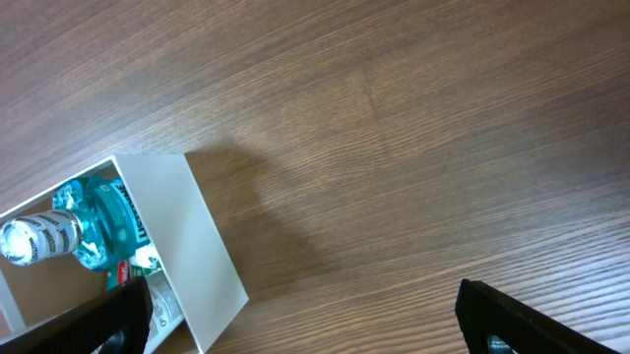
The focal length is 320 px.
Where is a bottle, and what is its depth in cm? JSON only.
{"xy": [91, 226], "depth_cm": 23.5}
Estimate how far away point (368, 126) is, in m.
0.33
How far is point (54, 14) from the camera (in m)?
0.39
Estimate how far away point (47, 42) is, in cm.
39.1
